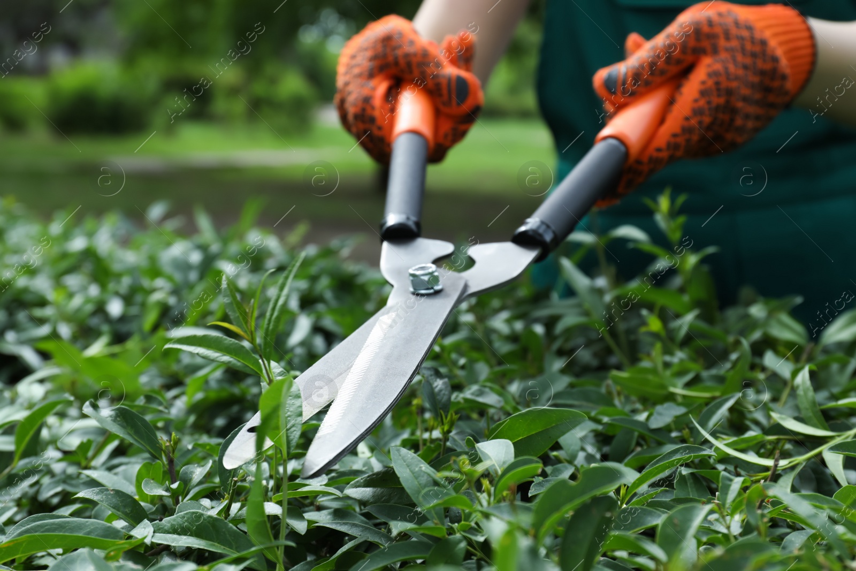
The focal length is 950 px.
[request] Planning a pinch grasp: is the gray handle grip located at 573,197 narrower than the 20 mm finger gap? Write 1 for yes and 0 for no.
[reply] 0
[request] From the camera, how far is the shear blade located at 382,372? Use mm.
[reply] 588
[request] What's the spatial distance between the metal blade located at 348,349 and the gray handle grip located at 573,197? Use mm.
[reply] 233
